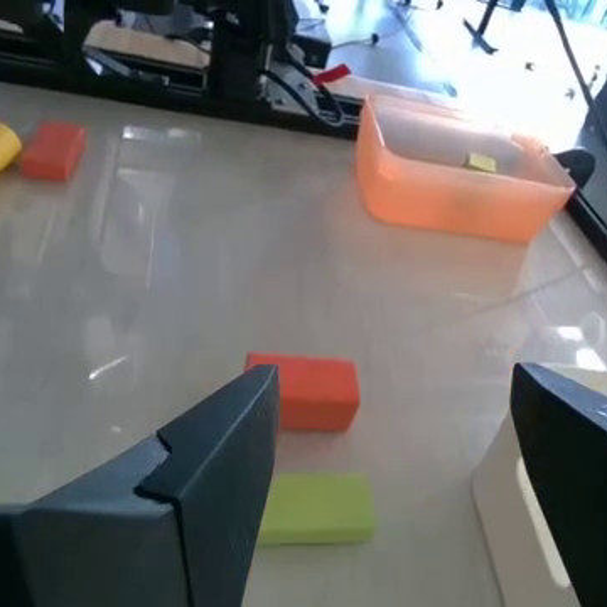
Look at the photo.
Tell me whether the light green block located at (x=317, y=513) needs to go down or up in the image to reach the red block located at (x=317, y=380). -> up
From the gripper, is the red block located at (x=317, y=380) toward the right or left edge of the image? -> left
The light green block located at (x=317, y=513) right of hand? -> no
